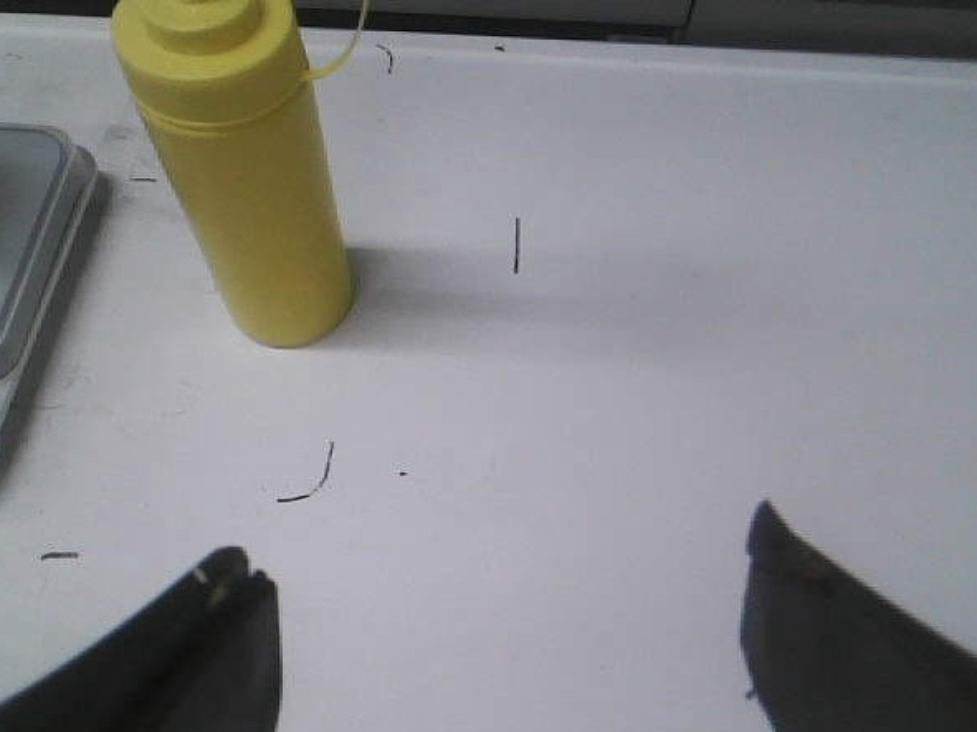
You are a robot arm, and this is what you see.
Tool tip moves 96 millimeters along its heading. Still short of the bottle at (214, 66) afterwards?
yes
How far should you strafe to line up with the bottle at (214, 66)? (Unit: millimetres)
93 to the left
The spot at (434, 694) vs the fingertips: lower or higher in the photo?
lower
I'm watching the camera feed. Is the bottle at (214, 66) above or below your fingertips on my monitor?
above
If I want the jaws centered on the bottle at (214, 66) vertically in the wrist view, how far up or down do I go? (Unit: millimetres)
72 up
